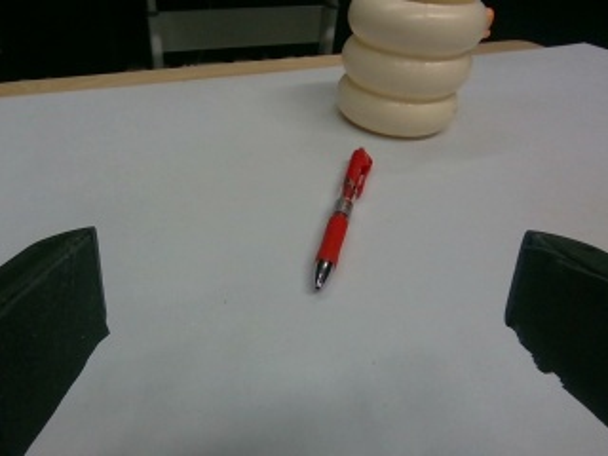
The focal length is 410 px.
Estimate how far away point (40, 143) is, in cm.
31.4
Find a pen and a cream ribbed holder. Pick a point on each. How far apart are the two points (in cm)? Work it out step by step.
Pen: pixel (360, 166), depth ≈ 29.0 cm
Cream ribbed holder: pixel (407, 59), depth ≈ 30.0 cm
Gap across the image ≈ 8.8 cm
Depth gap = 30.0 - 29.0 = 1.0 cm
Total distance = √(gap across the image² + depth gap²) = √(8.8² + 1.0²) = 8.9 cm
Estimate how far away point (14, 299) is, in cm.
6.2
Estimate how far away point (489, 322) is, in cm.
20.2
